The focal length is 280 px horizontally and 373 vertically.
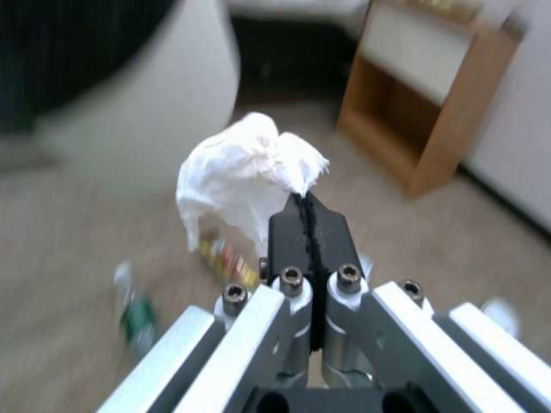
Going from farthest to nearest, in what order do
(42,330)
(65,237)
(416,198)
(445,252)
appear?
(416,198)
(445,252)
(65,237)
(42,330)

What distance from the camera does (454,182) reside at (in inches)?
48.50

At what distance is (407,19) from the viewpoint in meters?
0.87

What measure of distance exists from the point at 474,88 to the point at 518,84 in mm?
222

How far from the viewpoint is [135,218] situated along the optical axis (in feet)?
2.42

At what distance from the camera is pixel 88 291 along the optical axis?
1.913 feet

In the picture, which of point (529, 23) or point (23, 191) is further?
point (529, 23)

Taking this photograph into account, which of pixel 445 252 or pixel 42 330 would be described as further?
pixel 445 252

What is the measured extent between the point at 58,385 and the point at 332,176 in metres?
0.88

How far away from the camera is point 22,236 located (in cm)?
63.7

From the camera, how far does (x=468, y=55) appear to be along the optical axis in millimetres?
784

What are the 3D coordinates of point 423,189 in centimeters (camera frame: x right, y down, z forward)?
(55.1, -5.2, 104.2)

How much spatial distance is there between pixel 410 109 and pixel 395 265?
0.64 metres

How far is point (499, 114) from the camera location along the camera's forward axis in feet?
3.37

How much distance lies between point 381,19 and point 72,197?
1.04m

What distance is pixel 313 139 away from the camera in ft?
3.98

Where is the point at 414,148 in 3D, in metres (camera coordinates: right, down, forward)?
(0.567, -0.183, 1.150)
